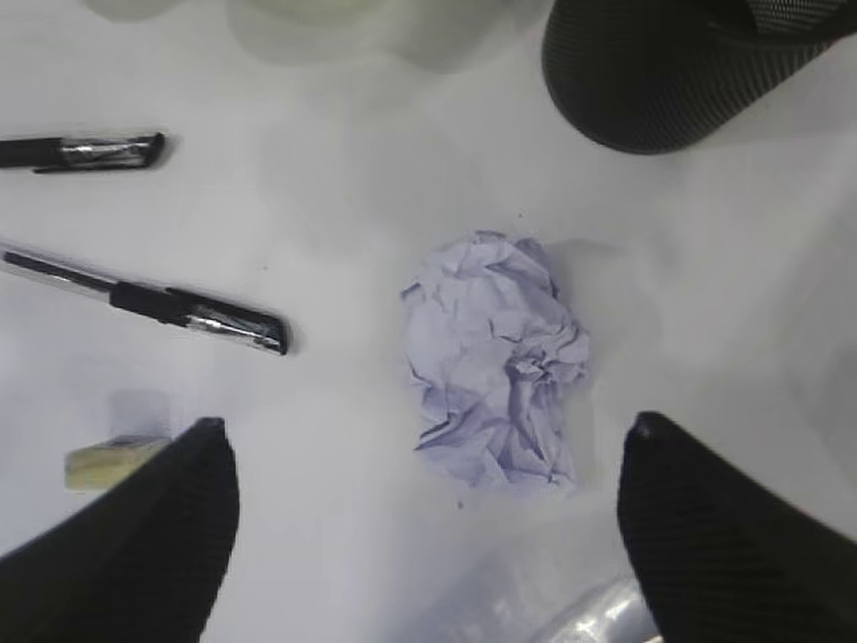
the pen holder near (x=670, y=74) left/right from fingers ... Right 7.0 cm
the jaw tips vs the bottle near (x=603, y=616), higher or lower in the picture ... Higher
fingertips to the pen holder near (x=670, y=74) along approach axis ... 9.0 cm
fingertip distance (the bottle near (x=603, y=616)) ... 16.5 cm
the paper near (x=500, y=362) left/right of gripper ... Right
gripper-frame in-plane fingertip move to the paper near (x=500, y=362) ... Right 2.5 cm, down 3.1 cm
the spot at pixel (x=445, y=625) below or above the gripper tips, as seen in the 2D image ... Below
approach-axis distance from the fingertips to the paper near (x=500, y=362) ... 7.9 cm
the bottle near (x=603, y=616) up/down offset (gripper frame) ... Down 13.4 cm
